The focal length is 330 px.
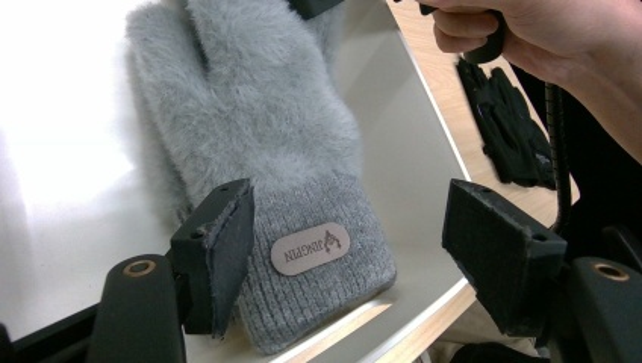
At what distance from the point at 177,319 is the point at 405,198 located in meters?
0.169

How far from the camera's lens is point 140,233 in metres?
0.167

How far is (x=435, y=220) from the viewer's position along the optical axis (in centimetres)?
19.0

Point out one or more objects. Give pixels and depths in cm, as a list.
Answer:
- cuff (318,250): 15.2 cm

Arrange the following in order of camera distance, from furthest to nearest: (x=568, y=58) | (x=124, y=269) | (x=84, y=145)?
(x=568, y=58), (x=84, y=145), (x=124, y=269)

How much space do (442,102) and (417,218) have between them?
0.866 feet

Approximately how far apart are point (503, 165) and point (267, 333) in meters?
0.386

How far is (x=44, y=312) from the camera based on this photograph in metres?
0.136

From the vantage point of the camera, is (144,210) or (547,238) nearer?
(547,238)

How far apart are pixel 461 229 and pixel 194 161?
0.382ft

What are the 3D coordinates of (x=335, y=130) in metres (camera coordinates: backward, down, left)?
(-0.172, -0.026, -0.007)

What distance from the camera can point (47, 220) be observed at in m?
0.147

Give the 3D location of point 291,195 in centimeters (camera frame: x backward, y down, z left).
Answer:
(-15.7, 0.7, 1.4)

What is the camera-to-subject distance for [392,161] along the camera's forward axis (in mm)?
208

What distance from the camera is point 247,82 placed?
160 mm

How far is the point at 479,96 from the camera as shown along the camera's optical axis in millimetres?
451

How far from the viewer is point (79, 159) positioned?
0.163 m

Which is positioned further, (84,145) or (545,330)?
(84,145)
